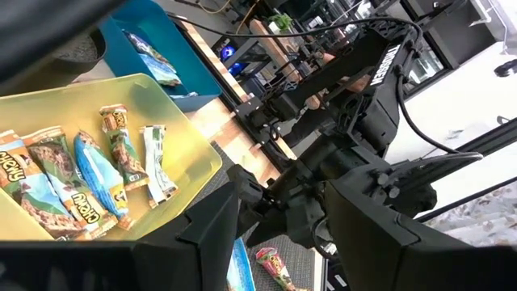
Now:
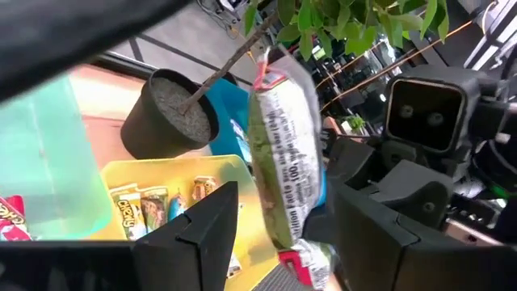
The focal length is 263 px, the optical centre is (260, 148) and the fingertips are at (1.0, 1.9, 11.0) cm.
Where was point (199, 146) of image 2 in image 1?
[86, 69]
